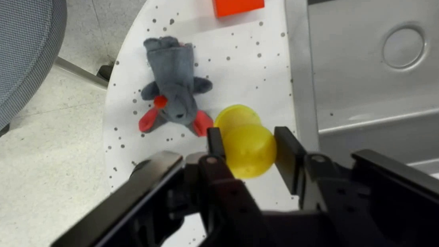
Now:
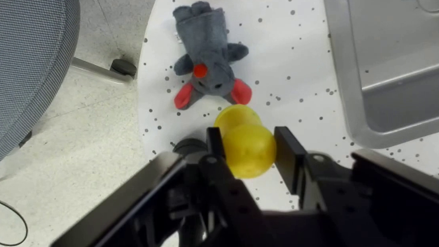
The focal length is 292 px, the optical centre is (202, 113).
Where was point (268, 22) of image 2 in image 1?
[235, 61]
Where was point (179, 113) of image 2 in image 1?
[143, 135]
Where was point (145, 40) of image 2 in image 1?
[117, 62]
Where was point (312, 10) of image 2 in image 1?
[277, 55]
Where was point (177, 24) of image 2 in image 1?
[147, 53]
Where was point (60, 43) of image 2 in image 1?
[41, 49]
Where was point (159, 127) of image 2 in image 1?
[122, 145]
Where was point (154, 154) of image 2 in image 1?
[114, 172]
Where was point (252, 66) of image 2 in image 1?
[217, 100]
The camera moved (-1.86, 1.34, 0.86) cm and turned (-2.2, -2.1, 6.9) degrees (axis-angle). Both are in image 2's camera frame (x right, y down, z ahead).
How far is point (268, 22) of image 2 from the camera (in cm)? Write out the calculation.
Same point in image 1: (235, 61)
Lens distortion: small
Corrected for the turn = (235, 61) rotated by (2.2, 2.1, -6.9) degrees = (239, 45)
Disparity in x = 239 - 268 = -29 px
Pixels from centre = 239 - 202 = 37 px
Depth = (focal length · move right - pixels from centre · move ahead) / disparity = (292 · (-1.86) - 37 · 0.86) / (-29) = (-543.12 - 31.82) / (-29) = -574.94 / (-29) = 19.8 cm
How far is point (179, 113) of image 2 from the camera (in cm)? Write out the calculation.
Same point in image 1: (143, 135)
Lens distortion: small
Corrected for the turn = (143, 135) rotated by (2.2, 2.1, -6.9) degrees = (157, 130)
Disparity in x = 157 - 179 = -22 px
Pixels from centre = 157 - 202 = -45 px
Depth = (focal length · move right - pixels from centre · move ahead) / disparity = (292 · (-1.86) - (-45) · 0.86) / (-22) = (-543.12 - (-38.7)) / (-22) = -504.42 / (-22) = 22.9 cm
